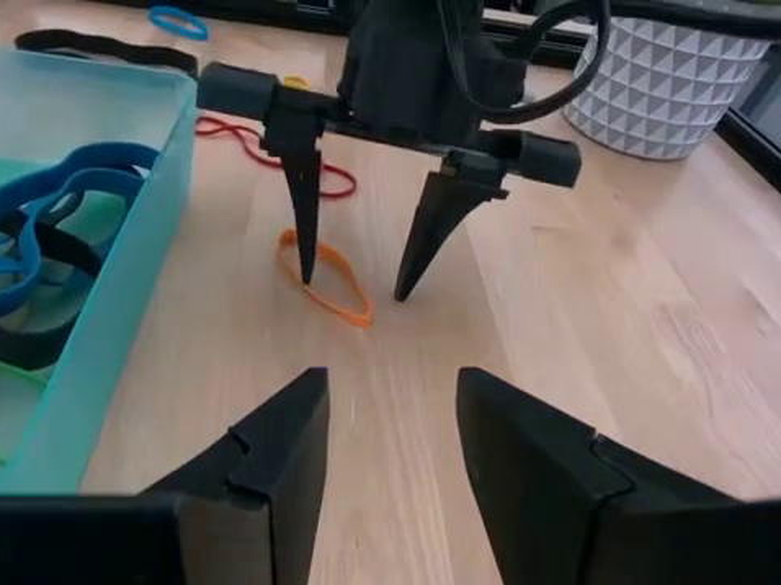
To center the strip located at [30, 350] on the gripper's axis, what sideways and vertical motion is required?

In the gripper's frame, pointing the fingers straight at the strip located at [30, 350] calls for a shift of 5.2 in to the left and 1.4 in down.

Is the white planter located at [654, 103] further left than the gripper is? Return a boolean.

false

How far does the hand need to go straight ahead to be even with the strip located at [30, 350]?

Around 3.6 in forward.

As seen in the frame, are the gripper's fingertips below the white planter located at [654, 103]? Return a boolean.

True.

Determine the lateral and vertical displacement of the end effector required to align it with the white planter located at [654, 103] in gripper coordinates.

The gripper should go 9.6 in to the right and 2.1 in up.

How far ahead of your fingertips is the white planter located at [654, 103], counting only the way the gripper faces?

14.0 in more.

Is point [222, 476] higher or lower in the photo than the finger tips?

Point [222, 476] is lower in the photo.

